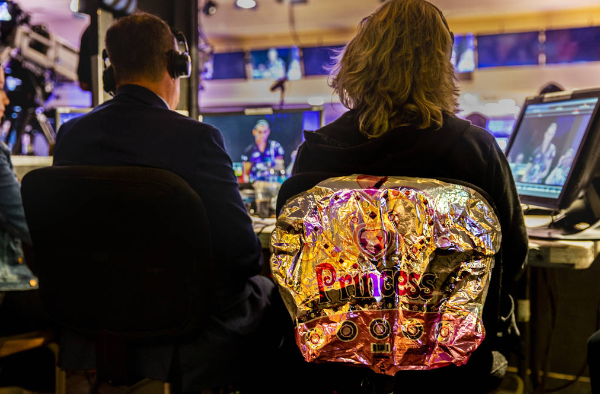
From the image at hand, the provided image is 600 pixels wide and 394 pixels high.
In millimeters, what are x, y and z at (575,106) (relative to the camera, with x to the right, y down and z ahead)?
(823, -270, 1479)

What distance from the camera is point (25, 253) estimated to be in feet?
5.11

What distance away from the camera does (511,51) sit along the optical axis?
22.1 feet

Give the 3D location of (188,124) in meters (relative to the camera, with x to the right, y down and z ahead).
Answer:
(-0.25, -0.16, 1.10)

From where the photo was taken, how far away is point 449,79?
1.15m

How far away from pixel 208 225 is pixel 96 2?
4.72 feet

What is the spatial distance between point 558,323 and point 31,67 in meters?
5.54

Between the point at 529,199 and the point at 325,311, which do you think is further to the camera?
the point at 529,199

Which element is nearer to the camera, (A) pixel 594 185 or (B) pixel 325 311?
(B) pixel 325 311

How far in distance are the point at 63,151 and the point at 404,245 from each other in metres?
0.83

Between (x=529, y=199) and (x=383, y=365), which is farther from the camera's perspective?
(x=529, y=199)

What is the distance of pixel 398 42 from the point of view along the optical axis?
1.12 meters

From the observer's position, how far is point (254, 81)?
866 centimetres

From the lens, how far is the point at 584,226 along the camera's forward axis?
55.1 inches

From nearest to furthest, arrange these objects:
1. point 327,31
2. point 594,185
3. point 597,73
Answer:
1. point 594,185
2. point 597,73
3. point 327,31

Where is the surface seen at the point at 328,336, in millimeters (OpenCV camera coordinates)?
(48, 234, 834)

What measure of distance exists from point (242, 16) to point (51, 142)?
18.5 ft

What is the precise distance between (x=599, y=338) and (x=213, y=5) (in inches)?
231

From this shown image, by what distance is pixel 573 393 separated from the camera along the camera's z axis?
6.39 feet

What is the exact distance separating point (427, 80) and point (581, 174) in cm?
64

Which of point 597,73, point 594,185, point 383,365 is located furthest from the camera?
point 597,73

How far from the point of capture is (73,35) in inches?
340

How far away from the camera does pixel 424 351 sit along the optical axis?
0.81 metres
